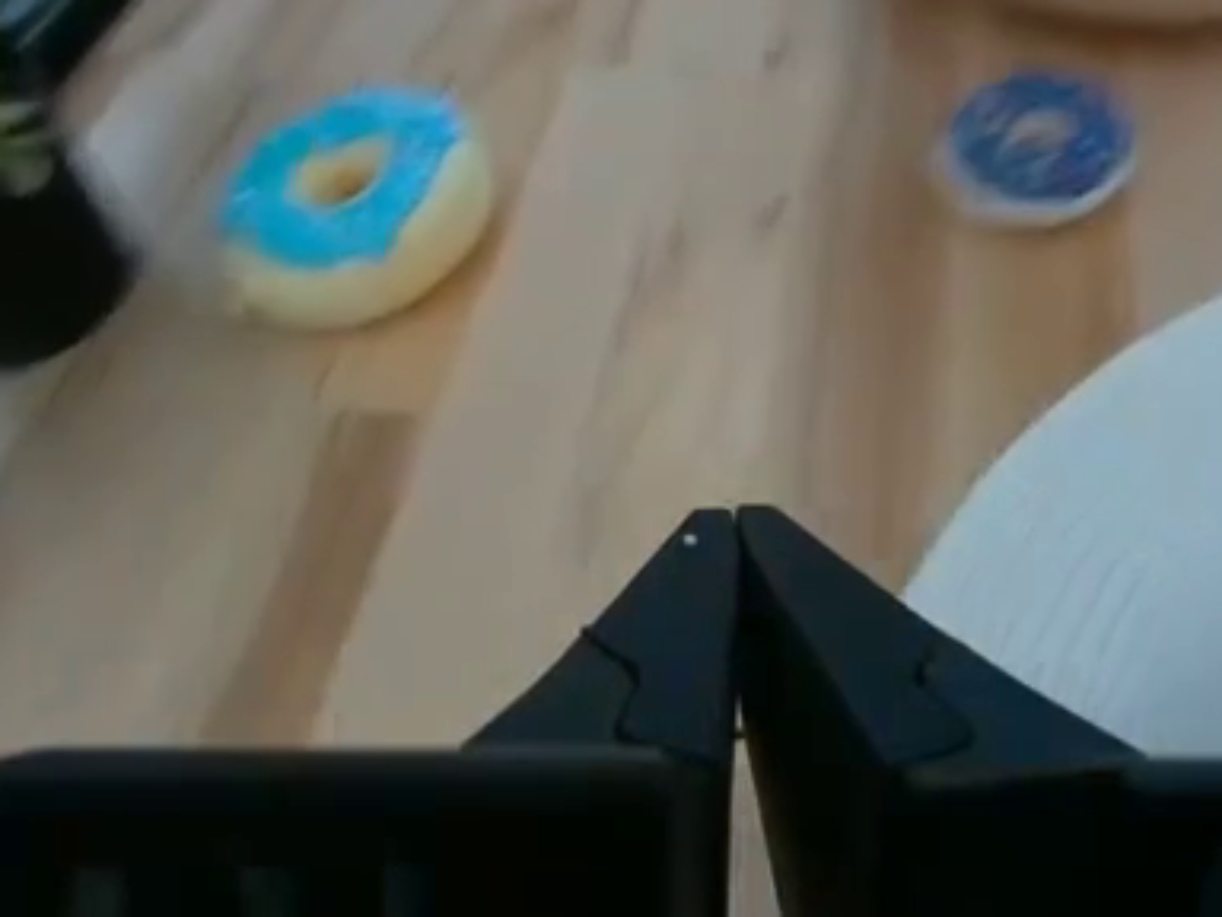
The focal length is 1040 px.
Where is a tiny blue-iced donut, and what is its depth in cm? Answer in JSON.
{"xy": [361, 192], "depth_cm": 30.1}
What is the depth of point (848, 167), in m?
0.29
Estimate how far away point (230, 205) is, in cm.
29.6
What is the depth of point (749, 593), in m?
0.09
